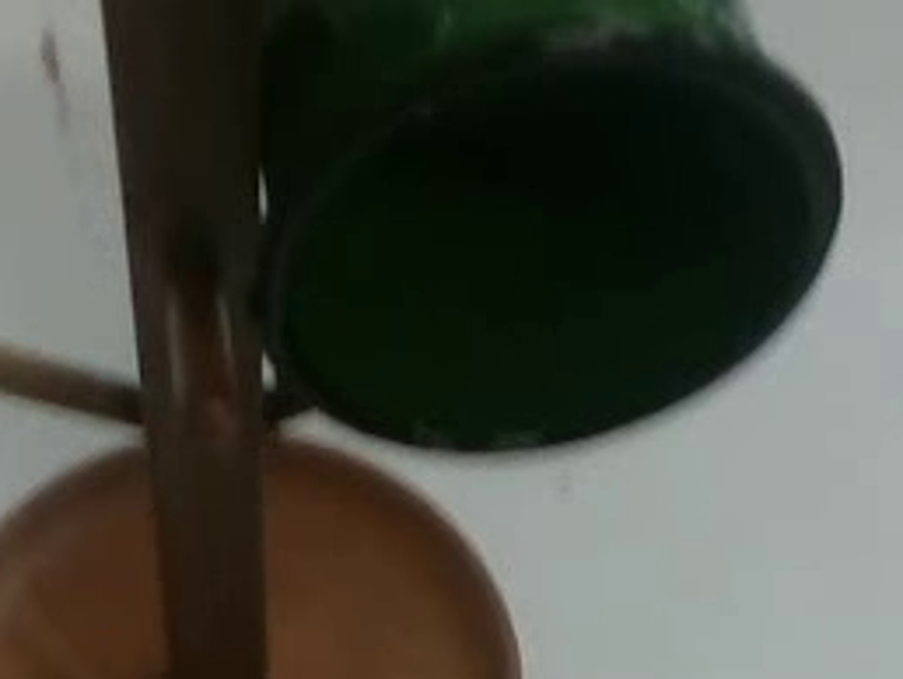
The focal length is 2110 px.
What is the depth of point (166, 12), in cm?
30.5
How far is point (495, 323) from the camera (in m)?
0.357
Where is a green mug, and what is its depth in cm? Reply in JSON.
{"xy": [544, 159], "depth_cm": 35.9}
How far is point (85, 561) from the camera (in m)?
0.546
